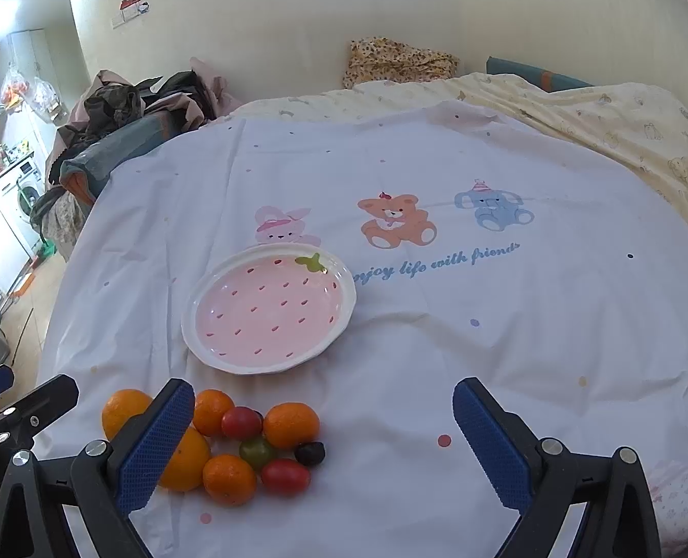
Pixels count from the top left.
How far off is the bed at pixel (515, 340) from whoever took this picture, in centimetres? 27.6
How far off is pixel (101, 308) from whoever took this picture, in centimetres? 34.8
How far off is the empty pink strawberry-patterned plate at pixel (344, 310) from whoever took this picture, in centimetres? 32.4
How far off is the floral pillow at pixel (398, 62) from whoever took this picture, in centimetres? 133.5
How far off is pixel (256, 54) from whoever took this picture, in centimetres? 123.7
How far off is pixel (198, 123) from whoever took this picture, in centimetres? 88.4
